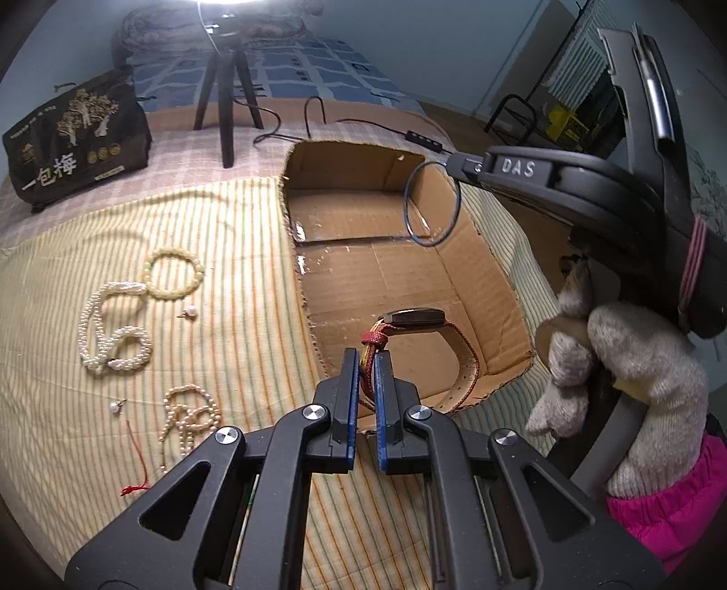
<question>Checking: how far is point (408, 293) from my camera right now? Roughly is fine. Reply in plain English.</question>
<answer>I'd say 26 centimetres.</answer>
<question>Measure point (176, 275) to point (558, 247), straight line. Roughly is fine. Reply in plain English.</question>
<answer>~141 centimetres</answer>
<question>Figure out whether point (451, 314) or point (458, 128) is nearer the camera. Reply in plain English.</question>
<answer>The closer one is point (451, 314).</answer>
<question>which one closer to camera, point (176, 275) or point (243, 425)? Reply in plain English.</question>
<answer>That would be point (243, 425).</answer>
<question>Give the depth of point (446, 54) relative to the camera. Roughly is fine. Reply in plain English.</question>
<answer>Its depth is about 127 centimetres.</answer>
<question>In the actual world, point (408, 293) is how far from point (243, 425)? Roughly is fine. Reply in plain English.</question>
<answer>About 18 centimetres, straight-line.</answer>
